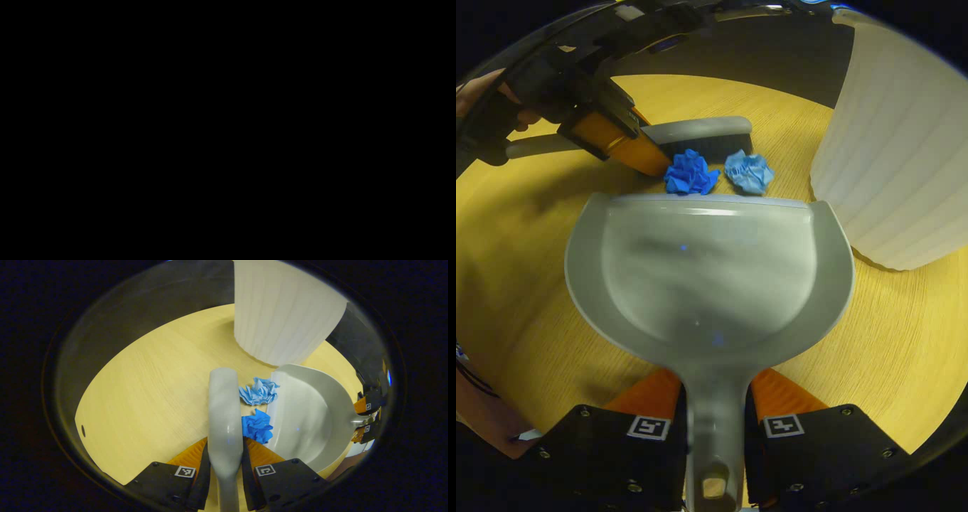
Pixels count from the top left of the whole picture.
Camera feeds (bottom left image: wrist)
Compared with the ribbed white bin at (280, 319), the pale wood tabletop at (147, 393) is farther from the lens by 7 centimeters.
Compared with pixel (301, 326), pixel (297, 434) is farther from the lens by 5 centimeters.
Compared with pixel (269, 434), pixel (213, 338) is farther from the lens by 12 centimeters.
